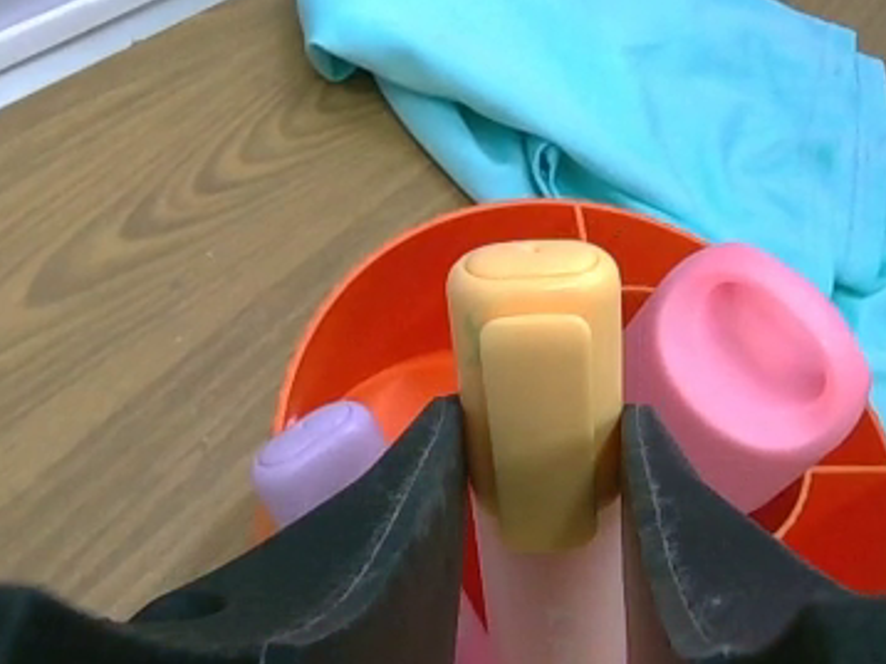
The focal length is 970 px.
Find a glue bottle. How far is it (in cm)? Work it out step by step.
Location: (743, 372)
Opposite edges: (662, 283), (827, 454)
Size in the image = √((827 − 662)² + (454 − 283)²) = 238 px
Real size ≈ 4.0 cm
Distance from the camera = focal length × real size / size in the image = 970 × 4.0 / 238 = 16.3 cm
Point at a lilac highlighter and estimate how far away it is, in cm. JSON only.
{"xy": [320, 457], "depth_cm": 16.0}
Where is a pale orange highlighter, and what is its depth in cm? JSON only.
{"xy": [538, 442], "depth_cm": 13.2}
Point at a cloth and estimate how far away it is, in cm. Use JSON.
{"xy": [634, 70], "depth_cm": 41.2}
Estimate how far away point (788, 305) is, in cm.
16.3
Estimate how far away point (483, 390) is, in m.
0.130
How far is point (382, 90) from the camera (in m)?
0.370
